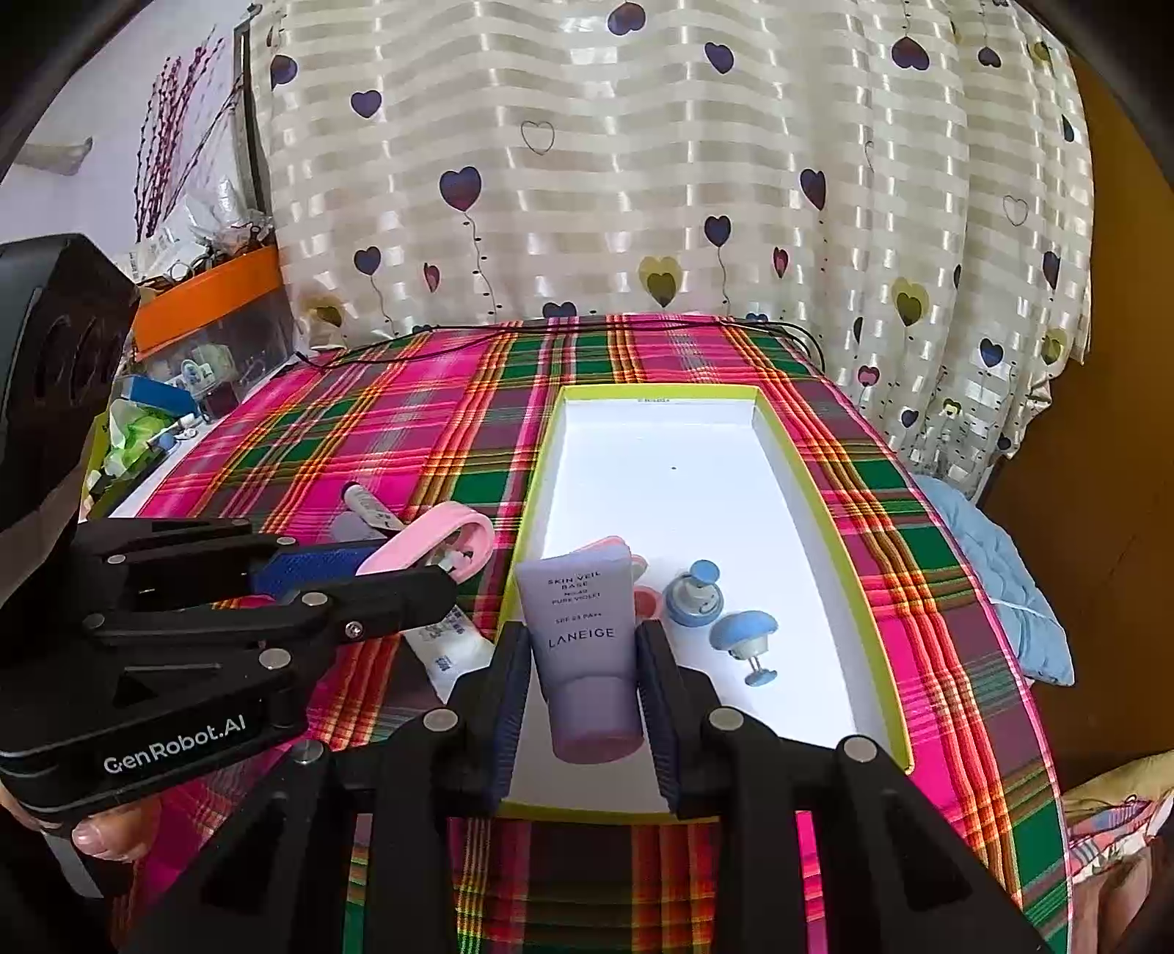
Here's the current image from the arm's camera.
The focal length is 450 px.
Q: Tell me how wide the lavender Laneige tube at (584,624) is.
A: Something like 2.7 cm.
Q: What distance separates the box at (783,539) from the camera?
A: About 23.9 cm from the camera.
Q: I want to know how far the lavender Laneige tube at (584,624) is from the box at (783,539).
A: About 16.6 cm.
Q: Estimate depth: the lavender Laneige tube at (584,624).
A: Roughly 11.9 cm.
